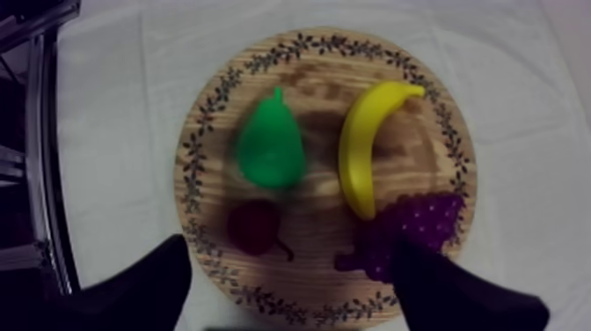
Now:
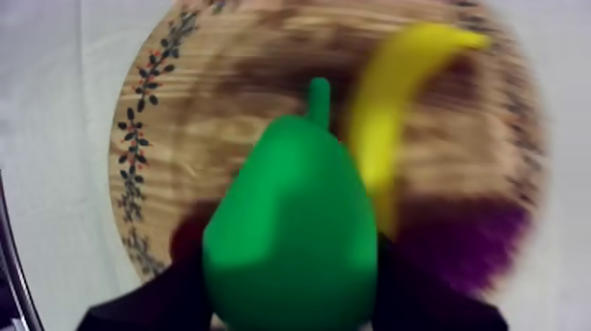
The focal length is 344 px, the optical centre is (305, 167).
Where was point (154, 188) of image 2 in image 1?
[209, 189]
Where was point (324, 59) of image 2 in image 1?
[323, 105]
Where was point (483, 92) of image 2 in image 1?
[425, 124]
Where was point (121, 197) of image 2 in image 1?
[184, 195]
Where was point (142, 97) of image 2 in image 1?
[202, 126]
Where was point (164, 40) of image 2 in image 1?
[217, 89]
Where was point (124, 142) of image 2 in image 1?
[188, 156]
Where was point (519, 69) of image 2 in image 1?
[446, 107]
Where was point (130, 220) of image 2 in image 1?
[190, 212]
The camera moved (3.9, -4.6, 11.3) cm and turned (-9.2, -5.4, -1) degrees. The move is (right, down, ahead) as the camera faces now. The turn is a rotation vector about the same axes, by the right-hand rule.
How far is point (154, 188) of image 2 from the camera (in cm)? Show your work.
In image 1: (209, 189)
Lens distortion: too large to triangulate
Depth ~ 21.0 cm
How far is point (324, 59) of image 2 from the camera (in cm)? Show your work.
In image 1: (323, 105)
Lens distortion: small
Corrected for the turn = (323, 105) rotated by (9.2, 5.4, 1) degrees = (359, 45)
Parallax in x = 359 - 324 = 35 px
Pixels from centre = 359 - 305 = 54 px
Depth = (focal length * move right - pixels from centre * move ahead) / parallax = (344 * 3.9 - 54 * 11.3) / 35 = (1341.6 - 610.2) / 35 = 731.4 / 35 = 20.9 cm
